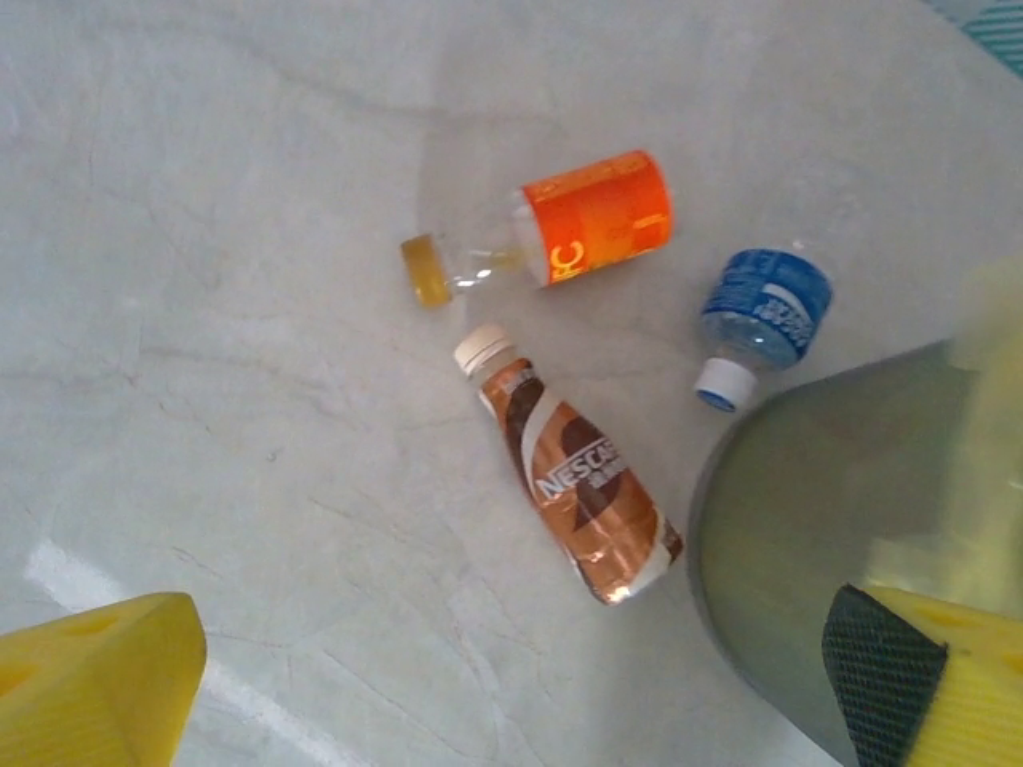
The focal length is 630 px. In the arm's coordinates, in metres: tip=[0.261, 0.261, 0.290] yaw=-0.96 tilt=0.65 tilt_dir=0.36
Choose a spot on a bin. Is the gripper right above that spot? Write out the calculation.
Bin: at (831, 545)
Where the gripper would land: (424, 528)
Gap right in the picture ~ 0.149 m
Gap up in the picture ~ -0.003 m
Picture right, in the arm's axes = (cos(yaw), sin(yaw)) = (cos(-0.96), sin(-0.96)) = (0.574, -0.819)
Picture up, in the arm's axes = (-sin(yaw), cos(yaw)) = (0.819, 0.574)
Move = gap right * picture right + gap up * picture up = 0.149 * (0.574, -0.819) + (-0.003) * (0.819, 0.574) = (0.083, -0.124) m
Goal = tip + move = (0.261, 0.261) + (0.083, -0.124) = (0.344, 0.137) m
Length of the move = sqrt(0.083**2 + (-0.124)**2) = 0.149 m
Lined up (within 0.02 m)? 0.149 >= 0.02, so no
